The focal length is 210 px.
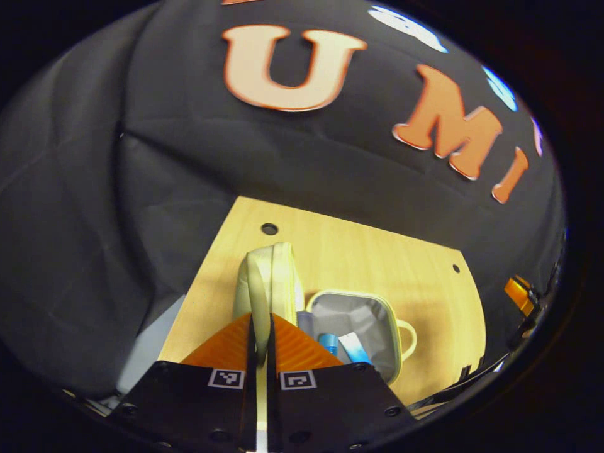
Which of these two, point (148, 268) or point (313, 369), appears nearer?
point (313, 369)

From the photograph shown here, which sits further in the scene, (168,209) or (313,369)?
(168,209)

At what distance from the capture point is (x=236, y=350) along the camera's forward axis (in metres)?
0.082

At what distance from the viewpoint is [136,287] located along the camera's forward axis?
64.9 cm

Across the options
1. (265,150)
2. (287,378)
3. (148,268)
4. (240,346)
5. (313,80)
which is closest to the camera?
(287,378)

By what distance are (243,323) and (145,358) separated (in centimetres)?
126.7

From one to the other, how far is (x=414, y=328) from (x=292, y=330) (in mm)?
502

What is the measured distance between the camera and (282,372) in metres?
0.066

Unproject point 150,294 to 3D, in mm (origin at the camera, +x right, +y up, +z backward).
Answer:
(-775, -414, -773)

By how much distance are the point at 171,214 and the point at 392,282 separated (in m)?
0.808

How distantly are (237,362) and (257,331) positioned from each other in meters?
0.035

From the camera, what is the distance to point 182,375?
0.049 meters

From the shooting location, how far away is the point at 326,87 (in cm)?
30.2

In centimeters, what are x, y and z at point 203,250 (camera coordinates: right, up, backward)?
(-42.7, -12.1, -79.7)

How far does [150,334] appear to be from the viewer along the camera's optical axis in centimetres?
77.4

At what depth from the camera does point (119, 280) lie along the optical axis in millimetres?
528

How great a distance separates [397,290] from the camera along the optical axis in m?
0.512
